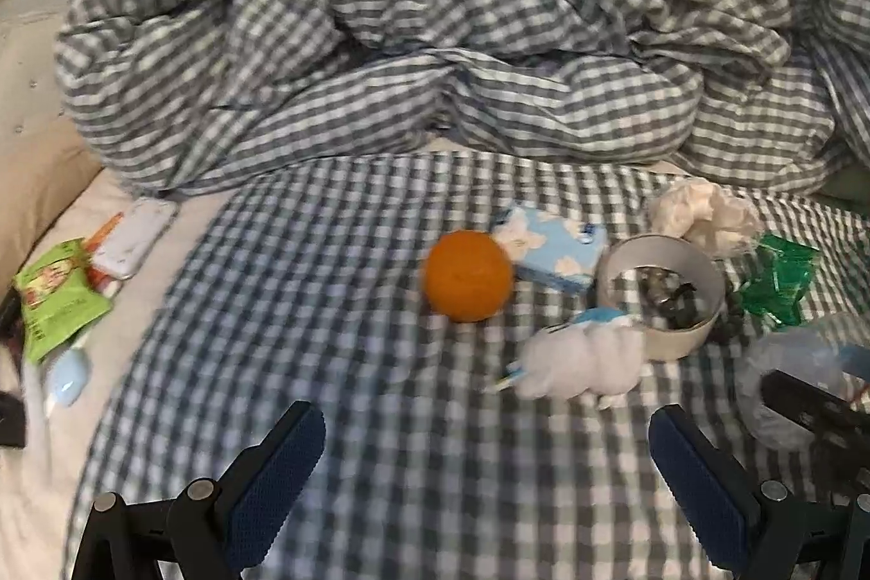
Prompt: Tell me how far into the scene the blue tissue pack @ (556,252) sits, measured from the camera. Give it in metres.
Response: 0.260 m

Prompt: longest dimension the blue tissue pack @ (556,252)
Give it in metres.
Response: 0.074 m

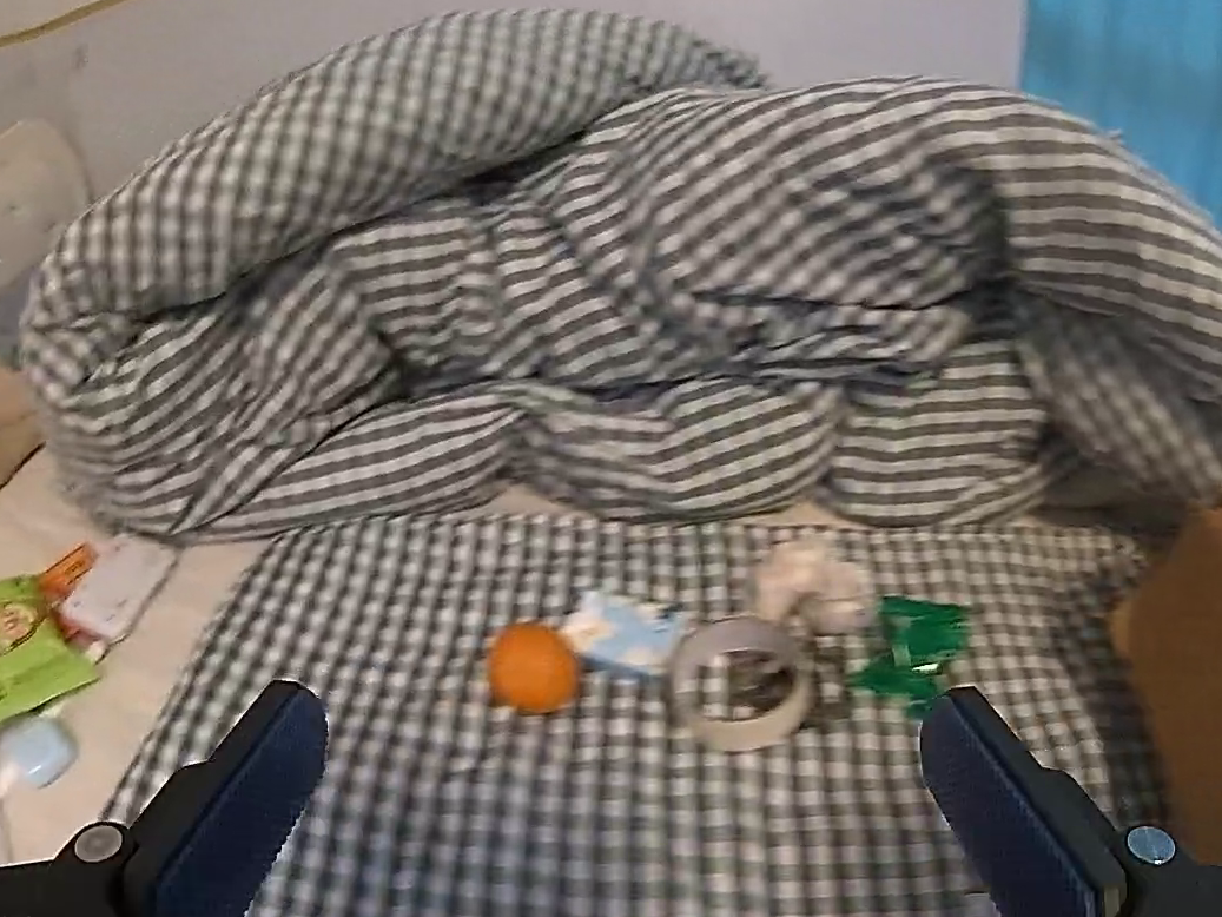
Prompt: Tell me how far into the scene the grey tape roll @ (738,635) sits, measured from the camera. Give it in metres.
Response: 0.454 m

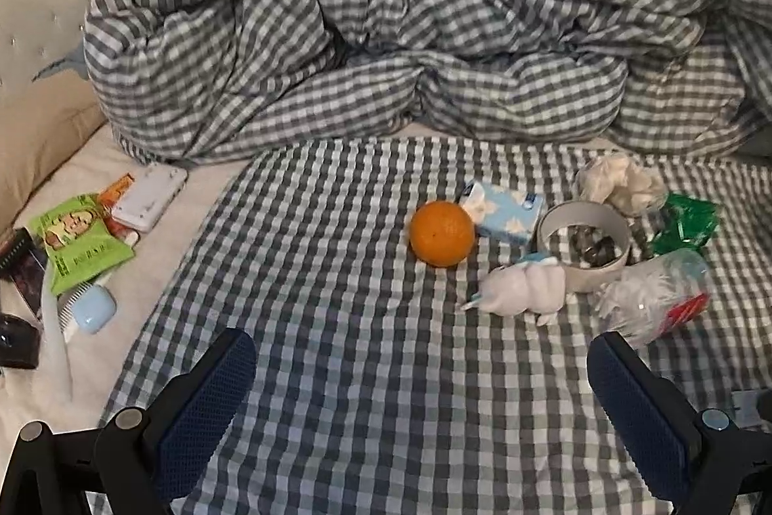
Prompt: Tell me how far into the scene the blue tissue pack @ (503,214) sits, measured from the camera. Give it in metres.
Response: 0.362 m

